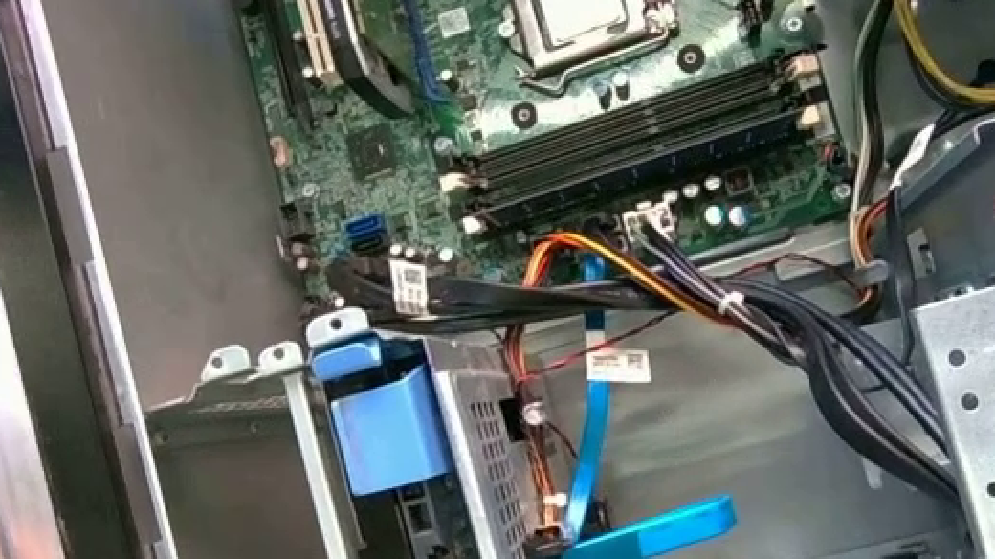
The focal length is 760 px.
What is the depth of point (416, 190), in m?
0.342
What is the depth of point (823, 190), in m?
0.312
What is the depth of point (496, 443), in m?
0.240
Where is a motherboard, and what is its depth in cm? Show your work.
Position in the image: (477, 87)
Endpoints: (262, 112), (811, 51)
Span in the image = √((811 - 262)² + (112 - 51)²) = 552 px
Physical span ≈ 24.7 cm
Depth = focal length · physical span / span in the image = 760 · 24.7 / 552 = 34.0 cm
